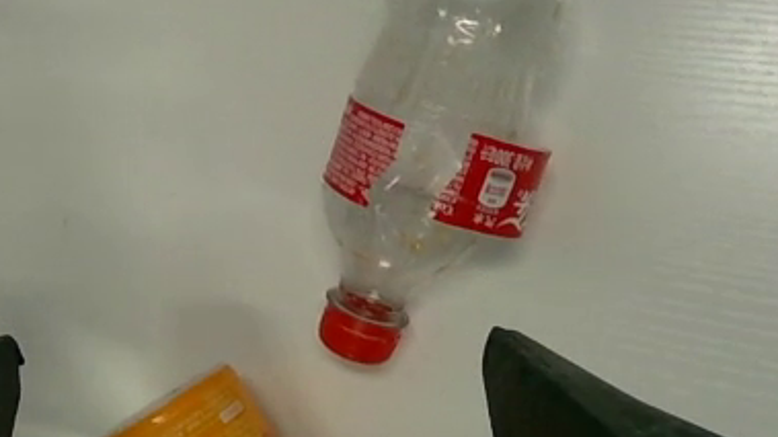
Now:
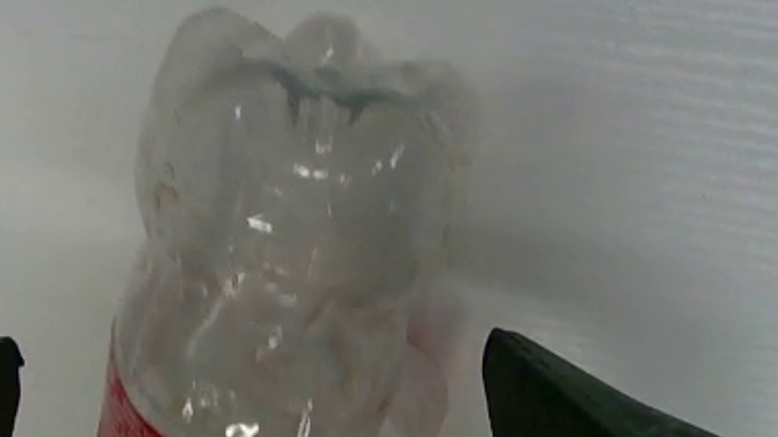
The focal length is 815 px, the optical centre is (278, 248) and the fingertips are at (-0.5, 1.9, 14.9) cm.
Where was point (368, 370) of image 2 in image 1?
[511, 76]
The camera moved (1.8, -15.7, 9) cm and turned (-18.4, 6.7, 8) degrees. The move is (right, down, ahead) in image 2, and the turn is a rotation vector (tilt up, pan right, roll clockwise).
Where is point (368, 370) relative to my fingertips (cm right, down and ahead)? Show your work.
In image 1: (511, 76)
Lens distortion: small
With the camera's turn undone = (511, 76) rotated by (18.4, -6.7, -8) degrees = (386, -248)
Shift in y = -248 - 370 = -618 px
Pixels from centre = -248 - 248 = -496 px
Depth = (focal length × move down - pixels from centre × move ahead) / shift = (815 × (-15.7) - (-496) × 9) / (-618) = (-12795.5 - (-4464)) / (-618) = -8331.5 / (-618) = 13.5 cm
Right of the camera = (x - centre x) × depth / focal length = (368 - 278) × 13.5 / 815 = 1.5 cm
Down from the camera = (y - centre y) × depth / focal length = (370 - 248) × 13.5 / 815 = 2.0 cm
From the fingertips = (right, down, depth) - fingertips = (1.5, 2.0, 13.5) - (-0.5, 1.9, 14.9) = (2.0, 0.1, -1.4) cm
Between the fingers? maybe
